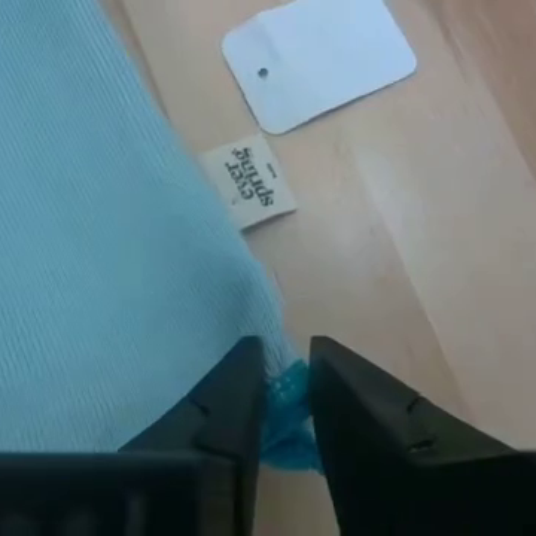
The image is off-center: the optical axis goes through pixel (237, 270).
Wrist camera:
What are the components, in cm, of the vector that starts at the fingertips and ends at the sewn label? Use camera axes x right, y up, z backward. (-0.7, 4.2, -2.4)
